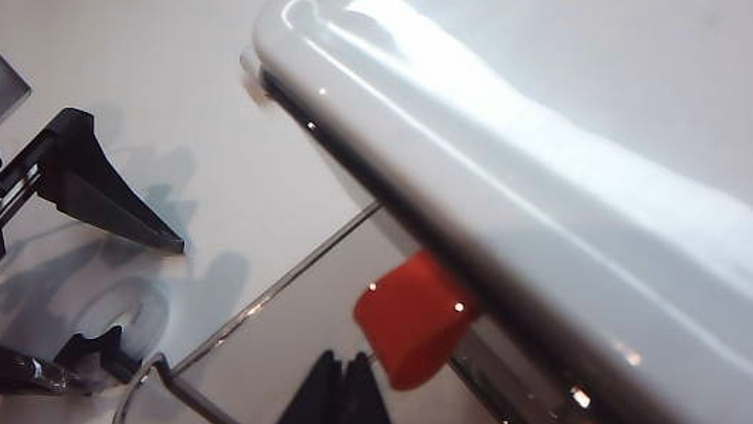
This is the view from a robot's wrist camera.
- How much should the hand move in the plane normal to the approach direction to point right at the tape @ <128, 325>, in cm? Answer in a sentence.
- Aligning the claw with the tape @ <128, 325> in the gripper's own frame takes 12.5 centimetres left and 15.6 centimetres down.
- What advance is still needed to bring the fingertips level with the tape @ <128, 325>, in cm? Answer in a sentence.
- To be level with the tape @ <128, 325>, the gripper must still advance 14.6 centimetres.
